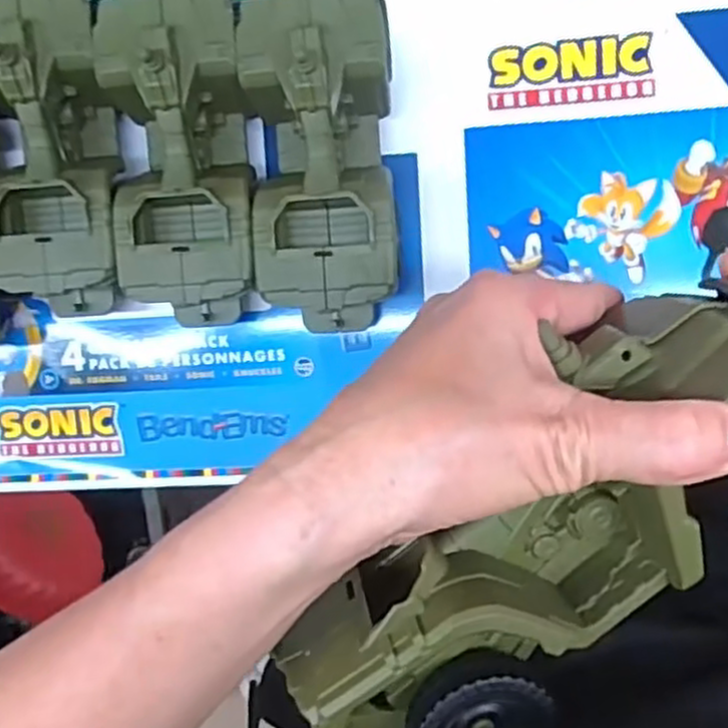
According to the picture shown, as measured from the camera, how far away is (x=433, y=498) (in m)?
0.190

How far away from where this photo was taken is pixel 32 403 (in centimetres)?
51.9

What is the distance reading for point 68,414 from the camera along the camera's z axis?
51.7 centimetres

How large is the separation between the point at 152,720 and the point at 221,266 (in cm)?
26.6

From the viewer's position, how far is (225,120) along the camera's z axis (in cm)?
45.6

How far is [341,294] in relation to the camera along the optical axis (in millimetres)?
419

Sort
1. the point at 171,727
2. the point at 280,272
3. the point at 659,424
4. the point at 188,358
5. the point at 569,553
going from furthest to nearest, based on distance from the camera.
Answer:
the point at 188,358
the point at 280,272
the point at 569,553
the point at 171,727
the point at 659,424

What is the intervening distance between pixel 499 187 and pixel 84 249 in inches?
9.73

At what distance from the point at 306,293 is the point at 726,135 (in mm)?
263

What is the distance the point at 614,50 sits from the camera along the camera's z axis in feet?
1.467

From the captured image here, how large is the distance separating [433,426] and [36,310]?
39.8cm

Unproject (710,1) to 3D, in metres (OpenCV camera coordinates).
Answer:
(0.198, -0.207, 0.435)

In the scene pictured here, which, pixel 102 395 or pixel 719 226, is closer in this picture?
pixel 719 226

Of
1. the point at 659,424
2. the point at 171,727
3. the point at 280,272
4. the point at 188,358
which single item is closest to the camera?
the point at 659,424

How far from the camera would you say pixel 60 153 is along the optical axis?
1.462 feet

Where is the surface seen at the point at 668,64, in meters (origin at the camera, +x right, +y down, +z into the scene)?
(0.177, -0.174, 0.443)

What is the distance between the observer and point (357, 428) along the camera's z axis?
7.60 inches

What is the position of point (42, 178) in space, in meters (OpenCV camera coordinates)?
(-0.179, -0.103, 0.426)

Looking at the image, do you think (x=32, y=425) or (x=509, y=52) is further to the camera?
(x=32, y=425)

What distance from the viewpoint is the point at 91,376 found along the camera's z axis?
509 mm

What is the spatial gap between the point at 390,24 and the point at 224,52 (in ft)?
0.358

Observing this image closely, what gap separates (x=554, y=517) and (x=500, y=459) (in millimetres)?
60

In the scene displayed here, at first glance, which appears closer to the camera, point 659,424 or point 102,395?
point 659,424
